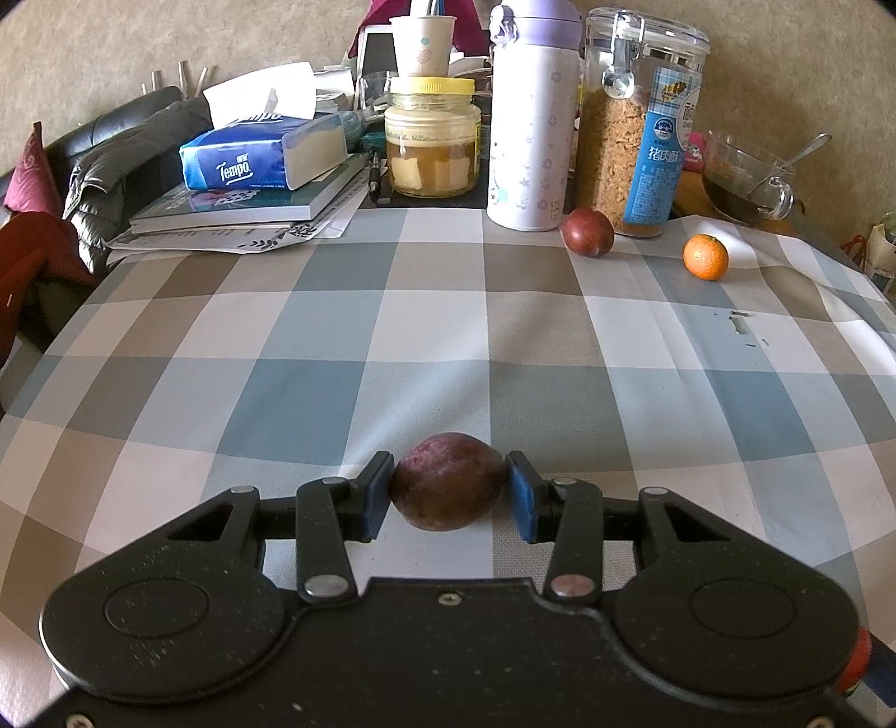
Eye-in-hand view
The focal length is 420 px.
Does the dark purple fruit near (446, 482) fail to be farther from the lens than the clip-top jar near (638, 123)?

yes

Which side of the lilac flask, right or left in the image, would need padding to protect it from a sideways knock against the small orange near (706, 257)?

right

Shifting my gaze from the lilac flask to the small orange near (706, 257) in this shot, do my eyes move left or right?

right

Which horizontal direction in the image must a gripper holding the clip-top jar near (638, 123) go to deliver it to the yellow-lidded jar near (432, 146), left or right?

left

The arm sets a ruler down so it separates the clip-top jar near (638, 123) from the yellow-lidded jar near (432, 146). Which side of the ruler is the clip-top jar near (638, 123) on in the image, left or right?

right

Which of the dark purple fruit near (446, 482) or the small orange near (706, 257) survives longer if the picture is cropped upward from its bottom?

the small orange

